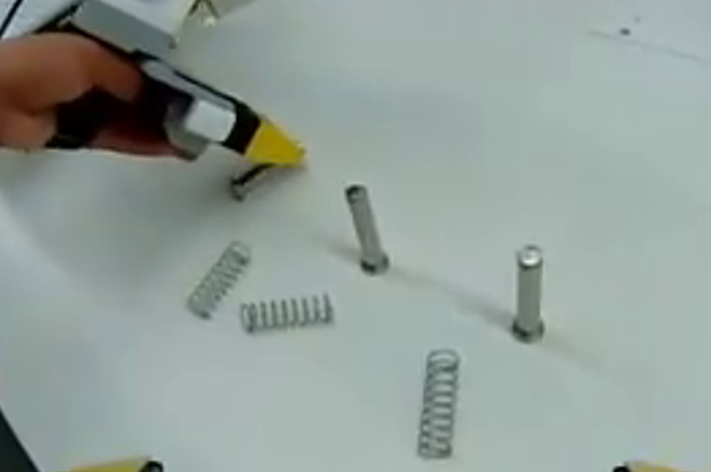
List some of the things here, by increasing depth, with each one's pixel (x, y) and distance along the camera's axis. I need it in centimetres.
metal bolt: [527, 313], 27.3 cm
metal spring: [440, 381], 27.5 cm
metal spring: [313, 310], 32.2 cm
metal bolt: [375, 259], 33.3 cm
metal spring: [234, 259], 36.6 cm

